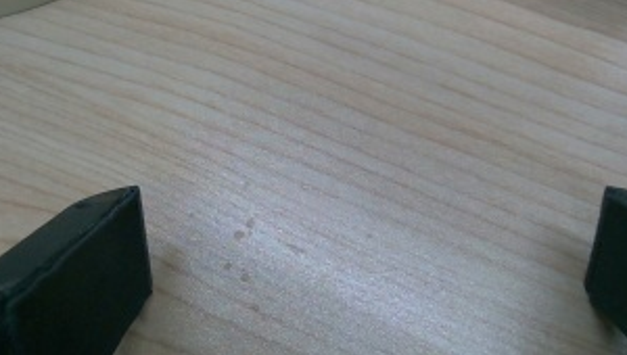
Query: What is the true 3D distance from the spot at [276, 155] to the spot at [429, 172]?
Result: 3.7 cm.
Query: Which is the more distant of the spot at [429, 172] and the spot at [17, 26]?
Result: The spot at [17, 26].
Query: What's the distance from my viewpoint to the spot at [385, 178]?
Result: 10.8 cm.
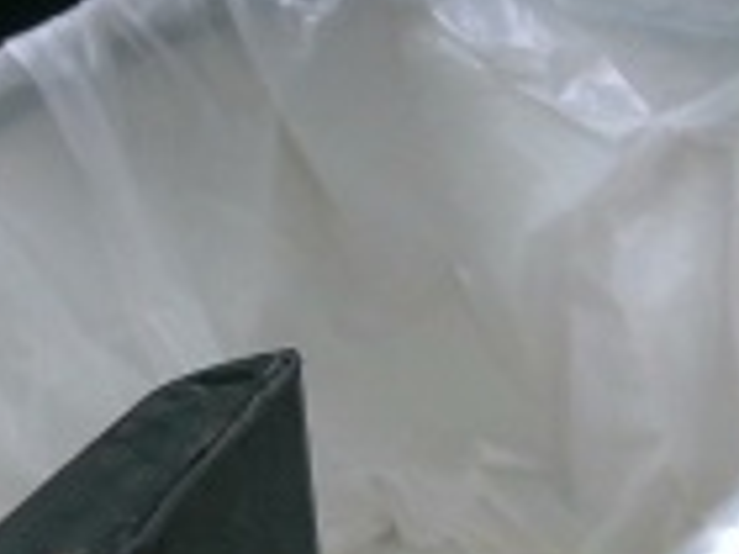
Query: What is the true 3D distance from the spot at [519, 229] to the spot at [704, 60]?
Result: 7.5 cm.
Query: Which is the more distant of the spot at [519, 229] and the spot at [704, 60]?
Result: The spot at [519, 229].
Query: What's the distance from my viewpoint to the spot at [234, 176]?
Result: 29.3 cm.
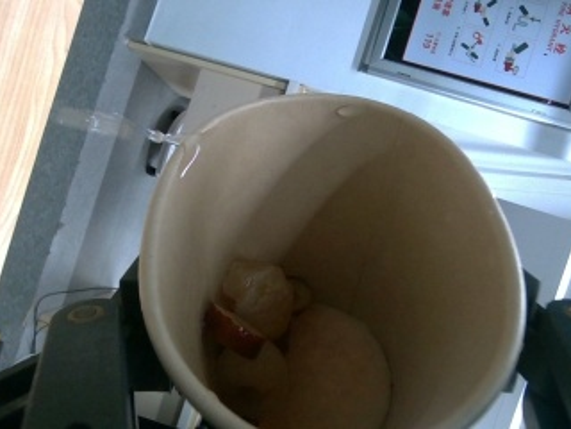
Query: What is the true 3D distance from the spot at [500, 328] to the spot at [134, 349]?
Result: 6.8 cm.
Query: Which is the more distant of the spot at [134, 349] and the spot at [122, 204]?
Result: The spot at [122, 204].
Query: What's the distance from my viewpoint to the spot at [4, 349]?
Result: 136.5 cm.
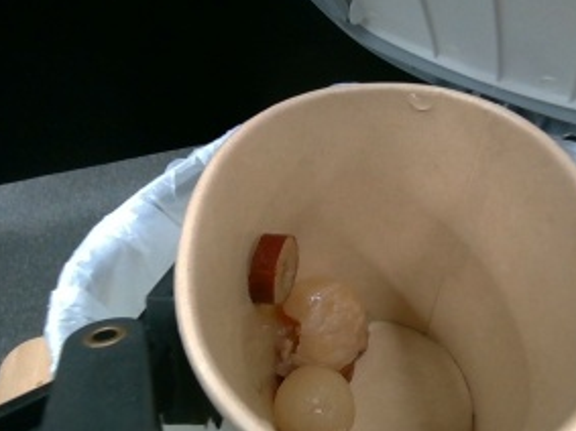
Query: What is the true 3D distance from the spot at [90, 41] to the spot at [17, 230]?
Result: 75.6 cm.
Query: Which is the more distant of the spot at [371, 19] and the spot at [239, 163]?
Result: The spot at [371, 19].
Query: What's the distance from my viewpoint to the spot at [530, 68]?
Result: 16.6 cm.
